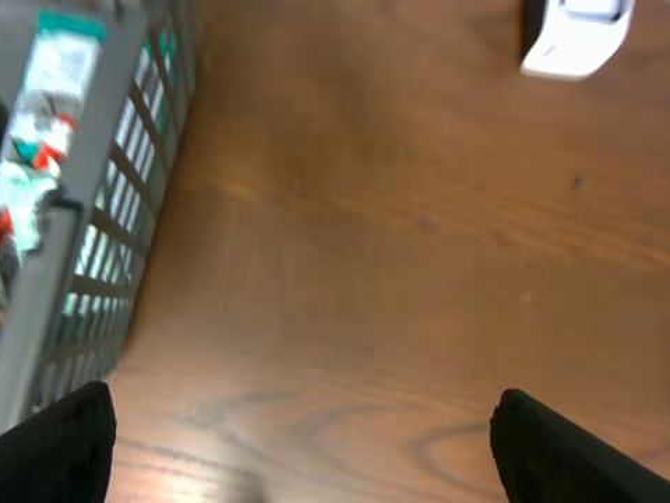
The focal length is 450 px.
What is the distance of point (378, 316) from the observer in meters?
0.464

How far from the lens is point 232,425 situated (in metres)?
0.425

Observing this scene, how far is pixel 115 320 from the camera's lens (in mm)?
327

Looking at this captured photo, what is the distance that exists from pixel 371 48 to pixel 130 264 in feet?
1.160

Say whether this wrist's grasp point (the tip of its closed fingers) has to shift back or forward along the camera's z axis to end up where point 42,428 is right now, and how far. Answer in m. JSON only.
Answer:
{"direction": "back", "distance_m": 0.026}

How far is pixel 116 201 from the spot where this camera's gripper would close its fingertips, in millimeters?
207

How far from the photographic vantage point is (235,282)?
0.447 metres

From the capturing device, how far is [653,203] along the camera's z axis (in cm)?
53.1

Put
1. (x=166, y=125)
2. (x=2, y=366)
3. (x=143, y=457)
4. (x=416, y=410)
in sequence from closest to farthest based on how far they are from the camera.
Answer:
(x=2, y=366) → (x=166, y=125) → (x=143, y=457) → (x=416, y=410)

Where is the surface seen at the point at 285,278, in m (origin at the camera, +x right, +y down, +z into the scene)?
(-0.051, 0.027, 0.455)

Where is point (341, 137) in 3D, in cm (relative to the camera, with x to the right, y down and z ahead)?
(0.6, -12.2, 48.7)

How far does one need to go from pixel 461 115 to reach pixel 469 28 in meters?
0.108

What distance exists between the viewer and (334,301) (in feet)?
1.507

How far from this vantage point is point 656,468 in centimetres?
48.4

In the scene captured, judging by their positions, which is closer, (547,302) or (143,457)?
(143,457)

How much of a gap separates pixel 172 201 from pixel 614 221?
48.1cm

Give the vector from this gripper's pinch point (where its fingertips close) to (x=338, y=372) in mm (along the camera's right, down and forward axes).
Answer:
(9, 86, 354)

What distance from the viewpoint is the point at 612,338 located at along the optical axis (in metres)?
0.498

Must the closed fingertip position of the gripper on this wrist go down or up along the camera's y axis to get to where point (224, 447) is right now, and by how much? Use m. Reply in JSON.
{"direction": "down", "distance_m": 0.151}

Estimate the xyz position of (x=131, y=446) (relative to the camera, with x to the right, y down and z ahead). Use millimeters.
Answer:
(-189, 181, 408)

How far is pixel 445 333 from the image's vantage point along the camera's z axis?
0.472 metres

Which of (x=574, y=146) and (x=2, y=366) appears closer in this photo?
(x=2, y=366)

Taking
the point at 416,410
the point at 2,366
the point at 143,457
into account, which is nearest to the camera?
the point at 2,366

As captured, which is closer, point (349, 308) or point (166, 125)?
point (166, 125)

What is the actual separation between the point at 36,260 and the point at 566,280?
0.495 meters

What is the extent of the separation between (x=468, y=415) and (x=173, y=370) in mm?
294

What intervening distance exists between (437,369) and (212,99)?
36.4cm
